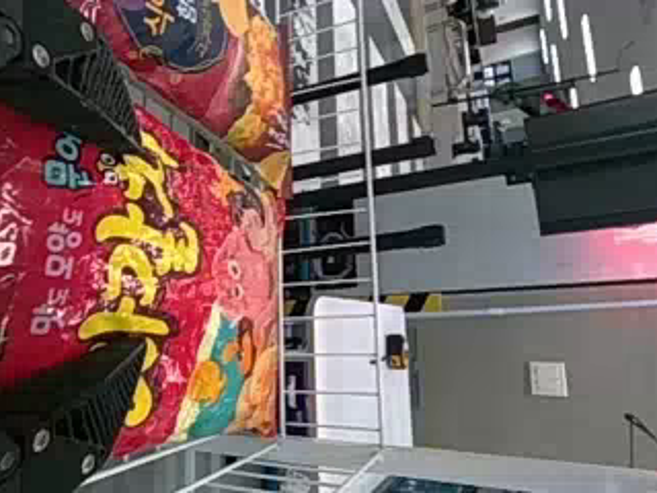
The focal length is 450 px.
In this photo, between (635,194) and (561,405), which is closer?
(635,194)

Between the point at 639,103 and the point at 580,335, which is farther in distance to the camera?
the point at 580,335

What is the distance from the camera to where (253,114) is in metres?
0.261

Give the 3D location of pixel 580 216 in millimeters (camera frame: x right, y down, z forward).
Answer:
(645, -77, 1172)

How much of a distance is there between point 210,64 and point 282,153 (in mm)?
90

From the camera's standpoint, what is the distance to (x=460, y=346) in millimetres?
1816

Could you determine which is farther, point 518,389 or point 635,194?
point 518,389

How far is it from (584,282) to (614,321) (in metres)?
0.169

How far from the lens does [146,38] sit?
189 mm

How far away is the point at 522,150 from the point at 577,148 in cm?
12.4

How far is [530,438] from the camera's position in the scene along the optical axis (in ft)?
5.402

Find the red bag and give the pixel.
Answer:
[21,237]

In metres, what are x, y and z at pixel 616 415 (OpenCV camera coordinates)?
(0.974, 0.574, 1.546)

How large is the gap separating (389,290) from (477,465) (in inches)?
67.95

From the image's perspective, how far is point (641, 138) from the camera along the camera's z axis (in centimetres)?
106.9

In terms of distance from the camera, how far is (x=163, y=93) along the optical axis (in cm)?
21.6

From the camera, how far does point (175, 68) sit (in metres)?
0.208

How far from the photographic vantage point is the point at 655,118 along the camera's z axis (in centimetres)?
109.4
